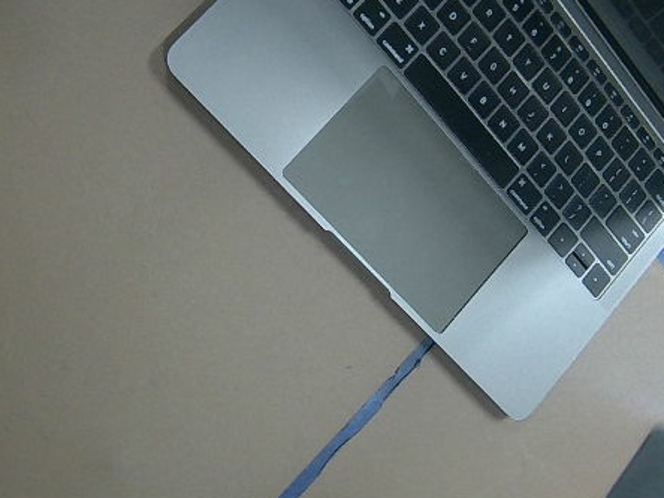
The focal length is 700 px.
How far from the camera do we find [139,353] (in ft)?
1.19

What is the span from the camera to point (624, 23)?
43.8cm

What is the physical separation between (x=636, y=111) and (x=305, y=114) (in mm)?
223

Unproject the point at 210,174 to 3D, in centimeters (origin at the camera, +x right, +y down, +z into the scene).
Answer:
(-6.4, -4.0, 36.4)

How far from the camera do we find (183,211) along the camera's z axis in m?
0.36

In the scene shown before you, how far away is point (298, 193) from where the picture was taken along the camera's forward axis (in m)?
0.38

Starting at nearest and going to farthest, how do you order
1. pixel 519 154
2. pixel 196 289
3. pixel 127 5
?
pixel 127 5 → pixel 196 289 → pixel 519 154

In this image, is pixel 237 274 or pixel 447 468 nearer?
pixel 237 274

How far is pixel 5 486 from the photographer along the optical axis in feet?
1.13

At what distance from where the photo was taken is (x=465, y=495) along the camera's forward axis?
0.44 meters

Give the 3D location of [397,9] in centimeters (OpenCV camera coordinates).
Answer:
(3.6, -13.4, 38.7)

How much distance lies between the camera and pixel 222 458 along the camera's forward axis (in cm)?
38.3

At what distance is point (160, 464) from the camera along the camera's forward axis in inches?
14.63

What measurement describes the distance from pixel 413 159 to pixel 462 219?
4.8 cm

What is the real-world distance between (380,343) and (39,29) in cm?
24.8

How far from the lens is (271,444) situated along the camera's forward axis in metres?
0.39

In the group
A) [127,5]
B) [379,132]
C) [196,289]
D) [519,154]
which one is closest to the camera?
[127,5]

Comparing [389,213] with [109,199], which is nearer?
[109,199]

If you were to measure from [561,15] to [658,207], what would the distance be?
143 mm

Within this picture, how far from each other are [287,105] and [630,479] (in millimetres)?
345

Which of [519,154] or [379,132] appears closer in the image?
[379,132]

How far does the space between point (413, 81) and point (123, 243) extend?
0.604 feet

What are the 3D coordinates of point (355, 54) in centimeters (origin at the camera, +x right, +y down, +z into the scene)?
(1.3, -10.8, 38.3)
